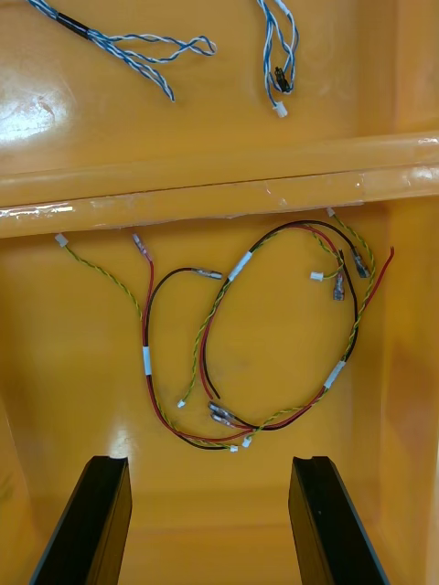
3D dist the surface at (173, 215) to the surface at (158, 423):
180 mm
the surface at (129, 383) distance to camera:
279 mm
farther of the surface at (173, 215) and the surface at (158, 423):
the surface at (158, 423)
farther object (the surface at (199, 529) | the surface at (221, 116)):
the surface at (199, 529)
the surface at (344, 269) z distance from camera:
251 mm
